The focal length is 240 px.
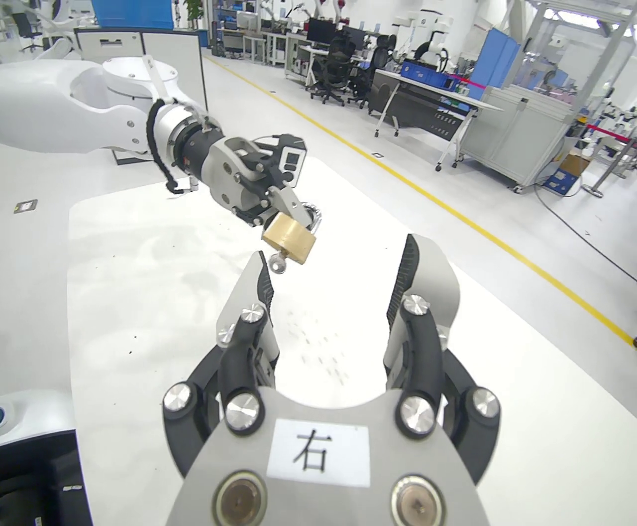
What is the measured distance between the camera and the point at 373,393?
28.4cm

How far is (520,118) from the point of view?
2.43 meters

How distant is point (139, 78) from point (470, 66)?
304.13 inches

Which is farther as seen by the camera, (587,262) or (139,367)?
(587,262)

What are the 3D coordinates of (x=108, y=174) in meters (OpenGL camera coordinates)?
(-1.746, 0.611, -1.750)

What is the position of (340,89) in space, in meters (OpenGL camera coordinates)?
(0.329, 3.460, -4.967)

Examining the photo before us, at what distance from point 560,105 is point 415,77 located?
4.907 feet

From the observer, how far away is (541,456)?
0.25 metres

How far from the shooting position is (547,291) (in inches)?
61.27

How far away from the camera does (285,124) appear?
3.25 m

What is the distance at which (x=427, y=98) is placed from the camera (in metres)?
2.80

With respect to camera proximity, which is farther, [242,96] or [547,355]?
[242,96]

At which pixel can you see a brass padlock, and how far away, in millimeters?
[289, 240], 209 millimeters

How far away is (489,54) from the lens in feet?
16.88

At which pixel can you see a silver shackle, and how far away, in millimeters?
(313, 216), 256 millimeters

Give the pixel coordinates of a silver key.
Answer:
(278,263)

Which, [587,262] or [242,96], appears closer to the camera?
[587,262]

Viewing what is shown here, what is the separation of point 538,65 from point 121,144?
11.831ft

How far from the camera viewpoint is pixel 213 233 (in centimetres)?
44.8

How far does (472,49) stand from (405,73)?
4573mm
